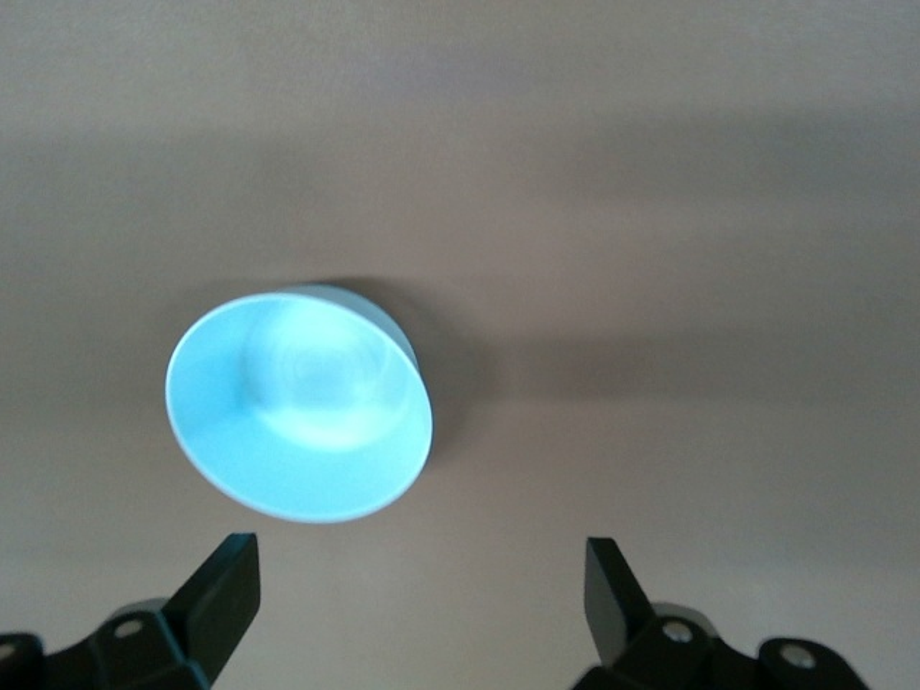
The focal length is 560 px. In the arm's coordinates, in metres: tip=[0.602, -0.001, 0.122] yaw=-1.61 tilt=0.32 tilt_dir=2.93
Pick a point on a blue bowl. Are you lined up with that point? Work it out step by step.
Blue bowl: pixel (298, 406)
Going straight down, the gripper lands at: (453, 362)
Offset right in the picture ≈ -0.081 m
Offset up in the picture ≈ -0.024 m
Picture right, in the arm's axes = (cos(yaw), sin(yaw)) = (cos(-1.61), sin(-1.61)) = (-0.039, -0.999)
Picture up, in the arm's axes = (-sin(yaw), cos(yaw)) = (0.999, -0.039)
Move = offset right × picture right + offset up × picture up = -0.081 × (-0.039, -0.999) + (-0.024) × (0.999, -0.039) = (-0.021, 0.082) m
New position = tip + move = (0.602, -0.001) + (-0.021, 0.082) = (0.581, 0.081) m
Distance to move = √((-0.021)² + 0.082²) = 0.085 m
Lined up (within 0.02 m)? 0.085 ≥ 0.02, so no
